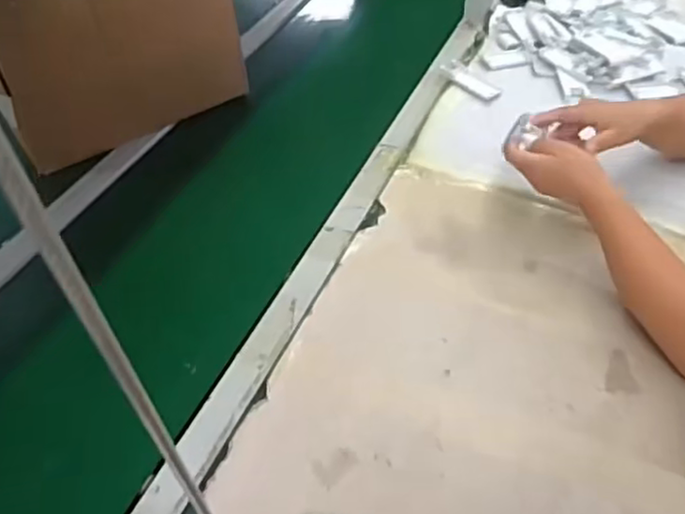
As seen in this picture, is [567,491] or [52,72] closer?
[567,491]

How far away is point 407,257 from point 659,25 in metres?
0.73

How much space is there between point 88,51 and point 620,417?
758 mm

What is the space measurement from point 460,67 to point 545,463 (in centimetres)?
67.3

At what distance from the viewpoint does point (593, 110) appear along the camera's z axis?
2.527 feet

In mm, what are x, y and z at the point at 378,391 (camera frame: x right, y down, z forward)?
(36, 137, 673)

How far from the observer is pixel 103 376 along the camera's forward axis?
844 mm

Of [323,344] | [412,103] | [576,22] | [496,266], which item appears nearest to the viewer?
[323,344]

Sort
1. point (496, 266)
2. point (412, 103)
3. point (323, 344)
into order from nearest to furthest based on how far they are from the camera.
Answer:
point (323, 344), point (496, 266), point (412, 103)

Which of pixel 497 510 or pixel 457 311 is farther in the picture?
pixel 457 311

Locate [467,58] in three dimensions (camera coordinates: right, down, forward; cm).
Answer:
(20.9, -33.4, 109.3)

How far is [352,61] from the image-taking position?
113.0 centimetres

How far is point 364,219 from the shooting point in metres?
0.84

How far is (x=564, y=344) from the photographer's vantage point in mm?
705

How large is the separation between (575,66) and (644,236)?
0.47 m

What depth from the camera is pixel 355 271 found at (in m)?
0.78

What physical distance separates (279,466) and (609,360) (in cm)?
35.6

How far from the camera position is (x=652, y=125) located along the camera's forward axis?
82.3 cm

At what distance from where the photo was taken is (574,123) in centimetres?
77.7

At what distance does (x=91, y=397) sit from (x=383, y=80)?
0.65 m

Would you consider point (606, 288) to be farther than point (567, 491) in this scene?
Yes

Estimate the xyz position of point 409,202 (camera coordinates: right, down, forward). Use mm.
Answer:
(87, -72, 860)

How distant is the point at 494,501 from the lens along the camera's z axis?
23.45 inches
